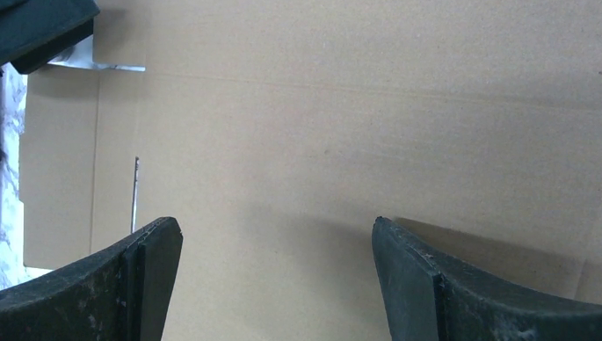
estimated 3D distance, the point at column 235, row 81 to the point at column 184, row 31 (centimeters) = 5.9
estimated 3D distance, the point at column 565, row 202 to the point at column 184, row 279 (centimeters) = 20.6
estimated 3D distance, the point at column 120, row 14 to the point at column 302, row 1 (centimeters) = 17.7
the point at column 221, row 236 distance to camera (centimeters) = 21.6
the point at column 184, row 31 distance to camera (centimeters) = 23.3
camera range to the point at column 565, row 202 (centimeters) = 11.7
